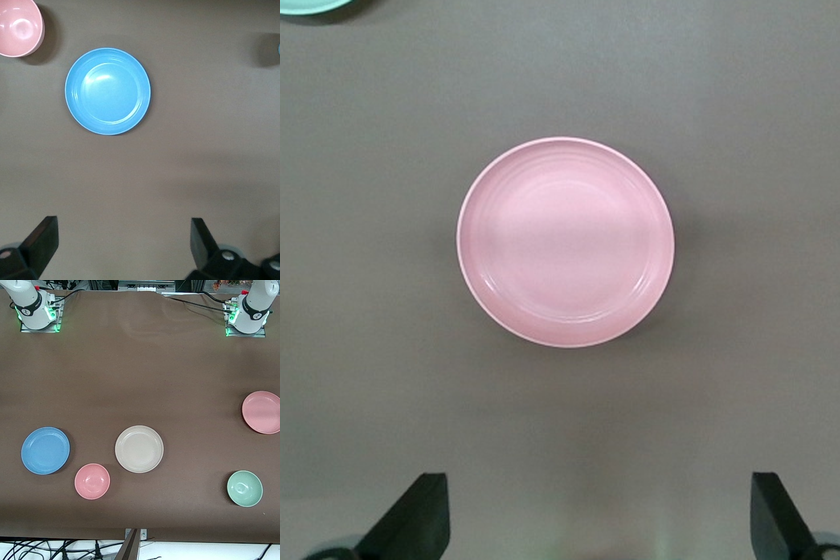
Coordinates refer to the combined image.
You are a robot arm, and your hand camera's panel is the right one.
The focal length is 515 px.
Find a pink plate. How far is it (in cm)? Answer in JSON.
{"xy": [566, 243], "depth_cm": 48.7}
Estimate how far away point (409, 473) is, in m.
0.57
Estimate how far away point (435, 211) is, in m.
0.47
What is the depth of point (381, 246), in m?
0.48
